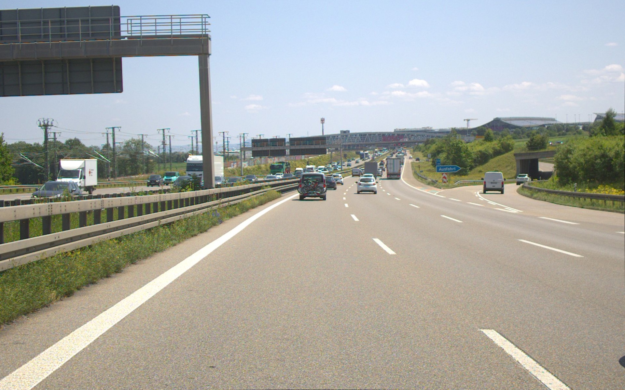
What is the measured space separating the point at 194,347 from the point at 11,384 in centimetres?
221

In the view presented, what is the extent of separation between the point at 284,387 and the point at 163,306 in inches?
207

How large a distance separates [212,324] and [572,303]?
487 cm

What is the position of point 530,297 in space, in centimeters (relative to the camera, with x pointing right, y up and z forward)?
(291, -141, 1477)

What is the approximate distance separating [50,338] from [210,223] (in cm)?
2076

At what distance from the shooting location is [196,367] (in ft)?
29.8

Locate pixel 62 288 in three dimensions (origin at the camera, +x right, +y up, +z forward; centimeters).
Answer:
(-298, -116, 1340)

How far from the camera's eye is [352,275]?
18032mm

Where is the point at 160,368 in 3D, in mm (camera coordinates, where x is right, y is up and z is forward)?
(-1217, -1434, 9069)

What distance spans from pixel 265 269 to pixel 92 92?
125 ft

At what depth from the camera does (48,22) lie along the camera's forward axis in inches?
2183

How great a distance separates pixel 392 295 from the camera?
15.1m

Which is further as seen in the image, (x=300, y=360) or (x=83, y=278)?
(x=83, y=278)

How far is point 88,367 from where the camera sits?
908 centimetres

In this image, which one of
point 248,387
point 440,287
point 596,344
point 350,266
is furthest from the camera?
point 350,266

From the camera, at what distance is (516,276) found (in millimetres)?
18157

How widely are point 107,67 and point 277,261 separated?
36.2 meters

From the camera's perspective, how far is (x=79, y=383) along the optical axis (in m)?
8.37

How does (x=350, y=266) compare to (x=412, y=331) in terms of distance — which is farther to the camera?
(x=350, y=266)

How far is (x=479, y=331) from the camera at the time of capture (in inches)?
447

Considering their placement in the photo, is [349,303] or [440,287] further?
[440,287]

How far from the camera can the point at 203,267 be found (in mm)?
19163

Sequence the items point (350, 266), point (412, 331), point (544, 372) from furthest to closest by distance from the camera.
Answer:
point (350, 266) > point (412, 331) > point (544, 372)
